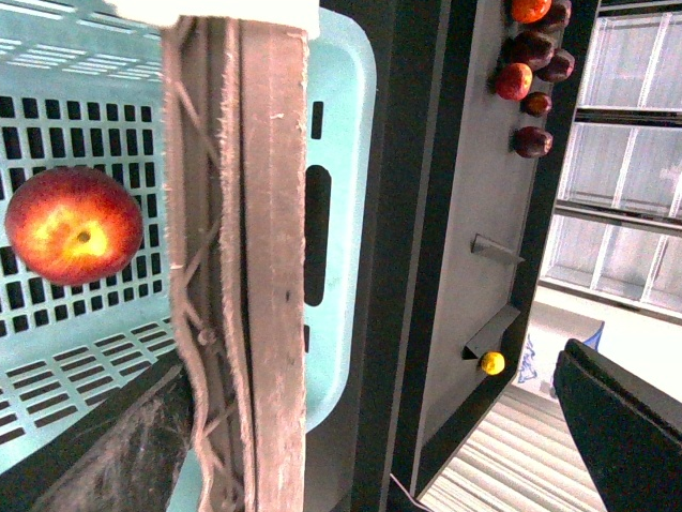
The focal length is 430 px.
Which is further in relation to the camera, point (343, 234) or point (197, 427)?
point (343, 234)

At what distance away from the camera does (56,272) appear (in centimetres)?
26.0

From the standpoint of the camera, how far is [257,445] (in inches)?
3.62

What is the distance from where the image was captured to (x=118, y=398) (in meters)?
0.073

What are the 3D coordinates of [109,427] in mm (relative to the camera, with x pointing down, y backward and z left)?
(28, -68, 37)

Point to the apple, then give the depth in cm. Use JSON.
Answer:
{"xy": [73, 224], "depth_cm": 25.6}

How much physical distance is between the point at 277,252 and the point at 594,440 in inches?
2.95

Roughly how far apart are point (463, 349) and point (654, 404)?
117.4 cm

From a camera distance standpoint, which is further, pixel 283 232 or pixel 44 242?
pixel 44 242

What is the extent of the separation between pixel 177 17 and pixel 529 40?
1052 millimetres

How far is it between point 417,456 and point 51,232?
2.687ft

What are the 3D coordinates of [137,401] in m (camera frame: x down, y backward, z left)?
(0.025, -0.074, 0.036)

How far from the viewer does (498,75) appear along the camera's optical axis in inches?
36.13

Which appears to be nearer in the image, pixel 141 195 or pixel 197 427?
pixel 197 427

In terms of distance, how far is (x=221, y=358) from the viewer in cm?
8.7

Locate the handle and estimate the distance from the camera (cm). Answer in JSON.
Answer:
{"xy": [262, 267], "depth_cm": 8.4}

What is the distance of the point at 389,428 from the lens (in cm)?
75.2

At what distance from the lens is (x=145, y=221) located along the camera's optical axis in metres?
0.363

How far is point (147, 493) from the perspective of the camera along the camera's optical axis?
0.075m
